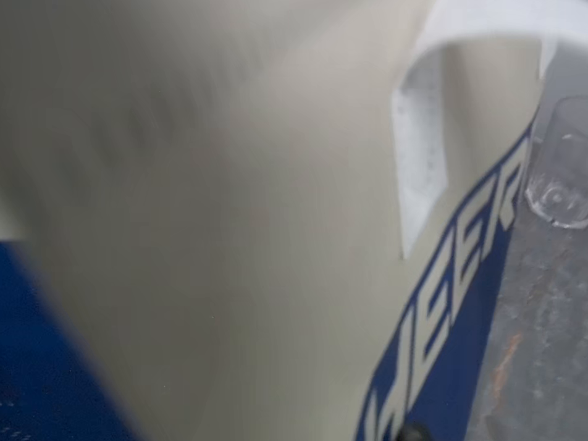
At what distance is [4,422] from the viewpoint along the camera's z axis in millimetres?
210

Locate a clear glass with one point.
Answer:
(584, 172)

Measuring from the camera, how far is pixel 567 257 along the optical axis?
337 mm

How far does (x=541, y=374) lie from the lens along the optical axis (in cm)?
26.7

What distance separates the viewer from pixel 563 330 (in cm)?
28.9

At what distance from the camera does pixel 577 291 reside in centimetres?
31.3

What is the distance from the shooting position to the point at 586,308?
0.990 ft
